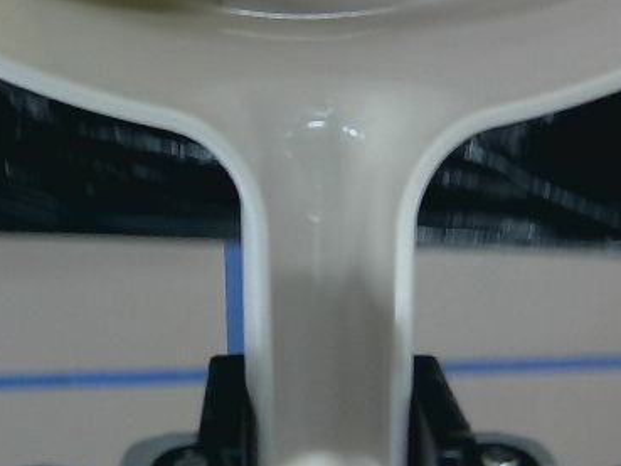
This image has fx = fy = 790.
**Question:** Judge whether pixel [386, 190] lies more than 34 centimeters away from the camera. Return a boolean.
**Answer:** false

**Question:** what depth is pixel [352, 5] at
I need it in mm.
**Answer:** Around 195 millimeters.

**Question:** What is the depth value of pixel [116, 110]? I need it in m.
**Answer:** 0.142 meters from the camera.

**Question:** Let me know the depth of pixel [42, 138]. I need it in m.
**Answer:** I'd say 0.254 meters.

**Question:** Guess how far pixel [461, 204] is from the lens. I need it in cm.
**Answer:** 29.4 centimeters from the camera.

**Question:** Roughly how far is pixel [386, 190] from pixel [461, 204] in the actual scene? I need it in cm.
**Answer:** About 15.4 centimeters, straight-line.

